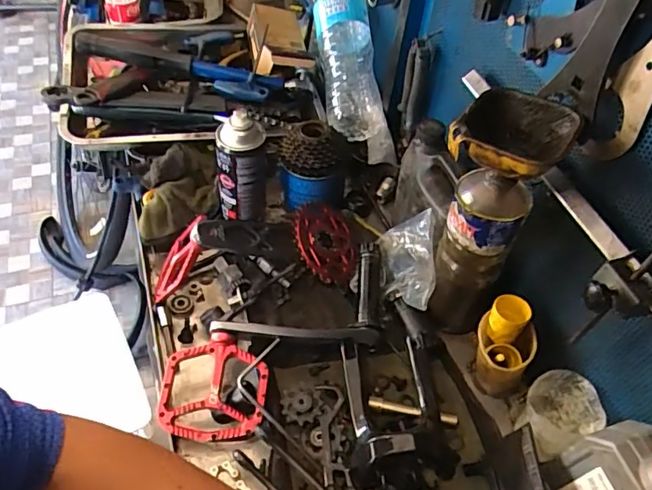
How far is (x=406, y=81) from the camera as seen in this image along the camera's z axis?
0.751 m

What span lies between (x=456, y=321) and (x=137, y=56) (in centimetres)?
61.6

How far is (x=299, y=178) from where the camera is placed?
0.723 metres

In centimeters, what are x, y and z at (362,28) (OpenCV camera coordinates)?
(6.1, -36.3, 87.1)

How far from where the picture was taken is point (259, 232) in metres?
0.677

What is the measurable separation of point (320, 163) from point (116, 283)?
1.214m

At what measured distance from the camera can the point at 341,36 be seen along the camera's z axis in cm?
86.3

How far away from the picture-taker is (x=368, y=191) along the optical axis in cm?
81.0

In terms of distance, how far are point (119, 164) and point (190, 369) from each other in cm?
34.3

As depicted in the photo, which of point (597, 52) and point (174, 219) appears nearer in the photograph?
point (597, 52)

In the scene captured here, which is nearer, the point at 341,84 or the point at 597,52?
the point at 597,52

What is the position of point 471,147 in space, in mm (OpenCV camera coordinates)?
(125, -84, 447)

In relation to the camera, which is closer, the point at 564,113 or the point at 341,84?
the point at 564,113

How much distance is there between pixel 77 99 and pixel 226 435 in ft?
1.655

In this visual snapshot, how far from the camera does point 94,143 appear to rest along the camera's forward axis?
73.2 centimetres

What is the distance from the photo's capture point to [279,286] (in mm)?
702

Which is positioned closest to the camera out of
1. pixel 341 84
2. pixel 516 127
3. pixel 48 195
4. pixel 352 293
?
pixel 516 127

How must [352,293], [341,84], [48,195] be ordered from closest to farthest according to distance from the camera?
[352,293]
[341,84]
[48,195]

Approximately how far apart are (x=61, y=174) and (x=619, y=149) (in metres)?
1.925

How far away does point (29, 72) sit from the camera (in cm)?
236.6

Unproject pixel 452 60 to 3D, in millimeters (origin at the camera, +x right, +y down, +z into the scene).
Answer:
(169, -247, 696)

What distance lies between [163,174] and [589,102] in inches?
21.01

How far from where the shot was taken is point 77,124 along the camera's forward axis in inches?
31.05
